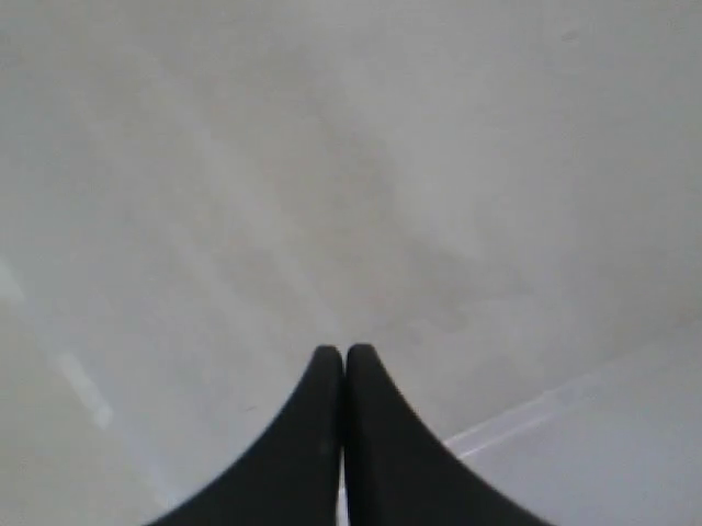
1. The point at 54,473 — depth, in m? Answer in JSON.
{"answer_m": 0.186}
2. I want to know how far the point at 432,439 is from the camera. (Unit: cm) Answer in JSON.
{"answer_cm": 8.1}
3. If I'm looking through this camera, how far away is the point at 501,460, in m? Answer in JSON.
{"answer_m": 0.187}
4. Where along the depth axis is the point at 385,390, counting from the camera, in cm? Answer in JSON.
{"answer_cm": 9.5}
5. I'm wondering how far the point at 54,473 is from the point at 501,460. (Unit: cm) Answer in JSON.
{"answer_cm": 15.3}
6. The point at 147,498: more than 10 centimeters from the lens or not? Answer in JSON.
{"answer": true}
